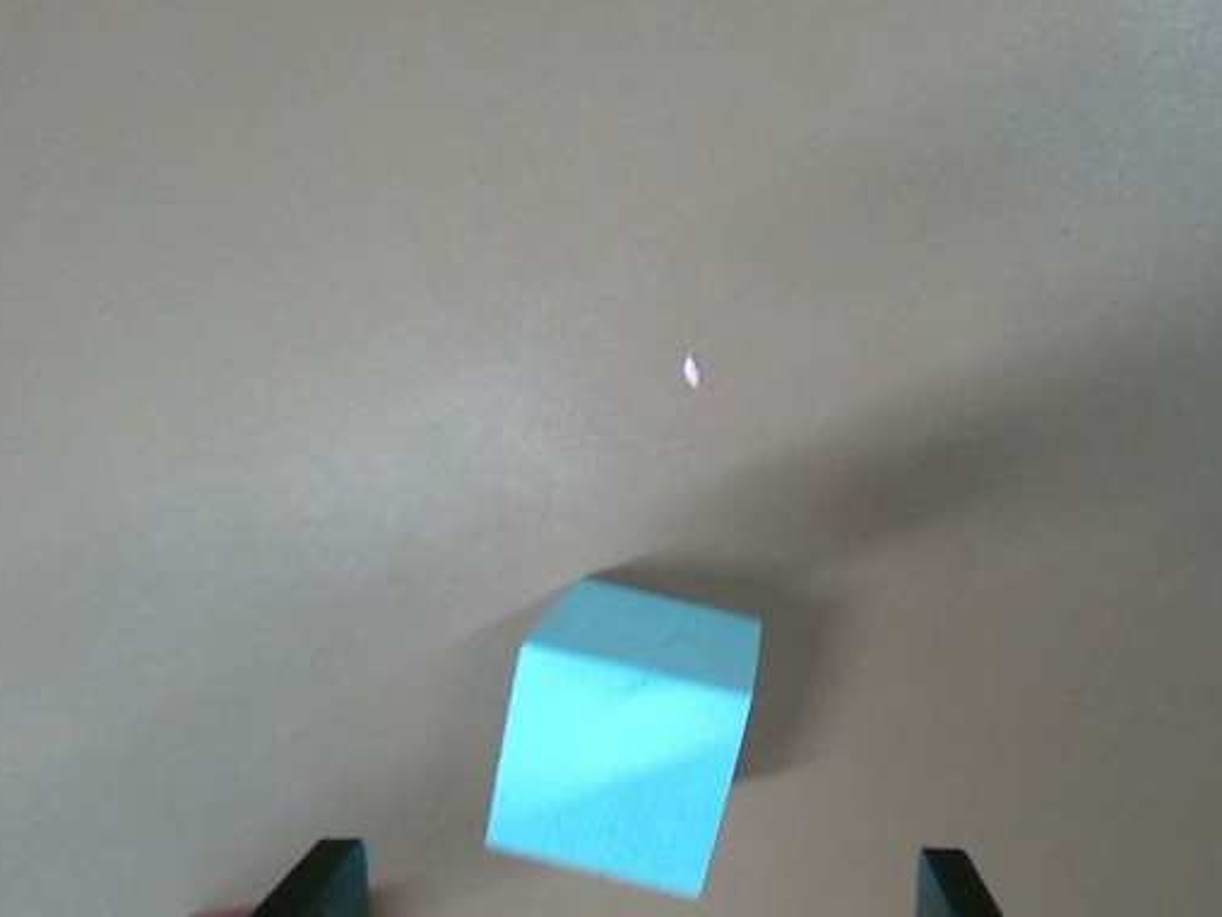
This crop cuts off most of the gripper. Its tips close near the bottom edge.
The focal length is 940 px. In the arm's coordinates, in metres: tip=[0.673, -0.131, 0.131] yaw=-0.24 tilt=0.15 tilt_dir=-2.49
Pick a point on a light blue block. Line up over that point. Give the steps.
Light blue block: pixel (633, 682)
Where the gripper would land: (689, 729)
Gap right in the picture ≈ -0.014 m
Gap up in the picture ≈ 0.013 m
Picture right, in the arm's axes = (cos(yaw), sin(yaw)) = (cos(-0.24), sin(-0.24)) = (0.971, -0.238)
Picture up, in the arm's axes = (-sin(yaw), cos(yaw)) = (0.238, 0.971)
Move = gap right * picture right + gap up * picture up = -0.014 * (0.971, -0.238) + 0.013 * (0.238, 0.971) = (-0.011, 0.016) m
Target = tip + move = (0.673, -0.131) + (-0.011, 0.016) = (0.662, -0.115) m
Length of the move = sqrt((-0.011)^2 + 0.016^2) = 0.019 m
Lined up before the move (within 0.02 m)? 0.019 < 0.02, so yes
